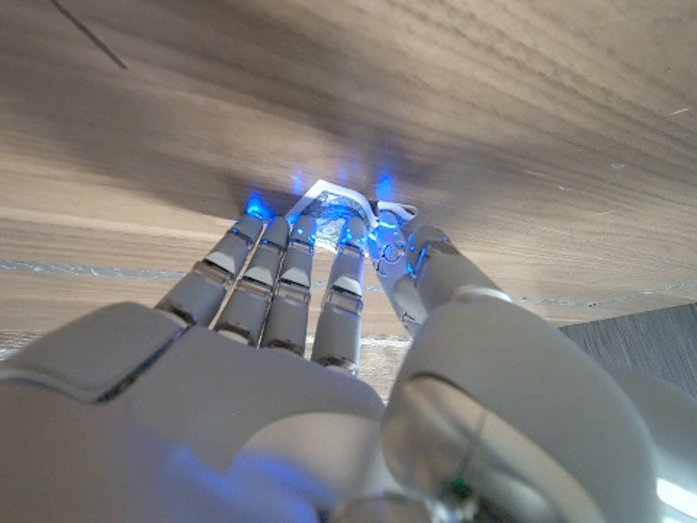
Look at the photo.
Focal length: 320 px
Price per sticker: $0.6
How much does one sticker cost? $0.6
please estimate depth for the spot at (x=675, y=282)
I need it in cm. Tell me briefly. It's roughly 45.3 cm from the lens.
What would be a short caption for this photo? Robot hand reaching for a small item on wood
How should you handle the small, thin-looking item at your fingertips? Pinch it gently
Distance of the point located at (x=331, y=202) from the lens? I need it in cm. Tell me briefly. Somewhere near 16.4 cm.
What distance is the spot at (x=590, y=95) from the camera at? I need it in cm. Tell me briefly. 13.8 cm.
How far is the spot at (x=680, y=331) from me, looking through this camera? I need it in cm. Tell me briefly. Roughly 184.8 cm.
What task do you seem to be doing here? You seem to be grasping a small pale item on a wooden surface.
